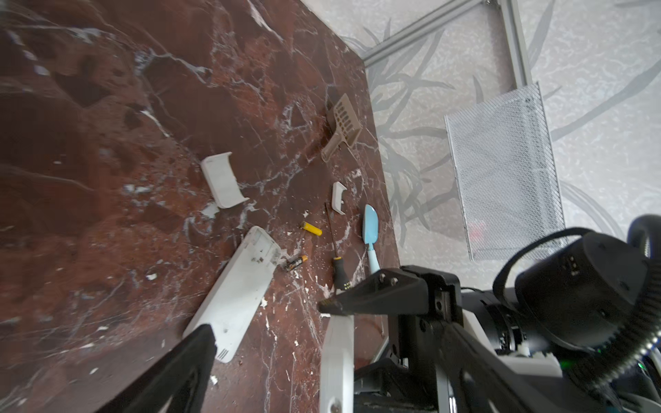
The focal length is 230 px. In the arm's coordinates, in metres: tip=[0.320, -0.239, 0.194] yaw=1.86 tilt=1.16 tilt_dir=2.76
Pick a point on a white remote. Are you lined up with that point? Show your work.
White remote: at (236, 289)
Spot straight below the gripper: (147, 317)
Gap right in the picture ≈ 0.068 m
Gap up in the picture ≈ 0.022 m
Picture right, in the arm's axes = (cos(yaw), sin(yaw)) = (cos(1.86), sin(1.86)) = (-0.285, 0.958)
Picture up, in the arm's axes = (-sin(yaw), cos(yaw)) = (-0.958, -0.285)
Move = gap right * picture right + gap up * picture up = 0.068 * (-0.285, 0.958) + 0.022 * (-0.958, -0.285) = (-0.040, 0.059) m
New position = tip + move = (0.320, -0.239) + (-0.040, 0.059) = (0.280, -0.180) m
Distance to move = sqrt((-0.040)^2 + 0.059^2) = 0.071 m
Lined up (within 0.02 m)? 0.071 >= 0.02, so no
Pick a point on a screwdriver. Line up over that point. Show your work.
Screwdriver: at (337, 272)
Spot straight below the gripper: (147, 317)
Gap right in the picture ≈ 0.270 m
Gap up in the picture ≈ 0.050 m
Picture right, in the arm's axes = (cos(yaw), sin(yaw)) = (cos(1.86), sin(1.86)) = (-0.285, 0.958)
Picture up, in the arm's axes = (-sin(yaw), cos(yaw)) = (-0.958, -0.285)
Move = gap right * picture right + gap up * picture up = 0.270 * (-0.285, 0.958) + 0.050 * (-0.958, -0.285) = (-0.125, 0.244) m
New position = tip + move = (0.320, -0.239) + (-0.125, 0.244) = (0.195, 0.005) m
Distance to move = sqrt((-0.125)^2 + 0.244^2) = 0.274 m
Lined up before the move (within 0.02 m)? 0.274 >= 0.02, so no
